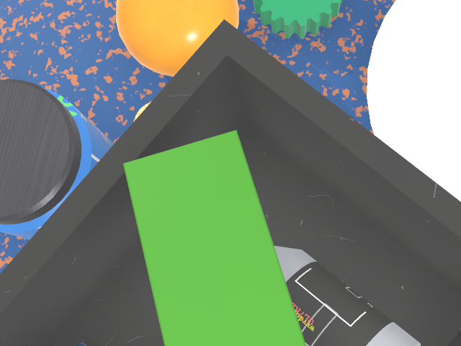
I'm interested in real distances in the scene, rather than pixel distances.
Euclidean distance point (448, 77) to point (450, 188): 7.1 cm
point (36, 230) range from camera: 34.0 cm
point (448, 77) camera depth: 42.2 cm
point (338, 33) behind point (84, 280) (depth): 6.3 cm
viewer distance to point (36, 124): 32.6 cm
3D dist point (104, 310) to point (338, 33): 22.5 cm
range to point (104, 310): 41.3 cm
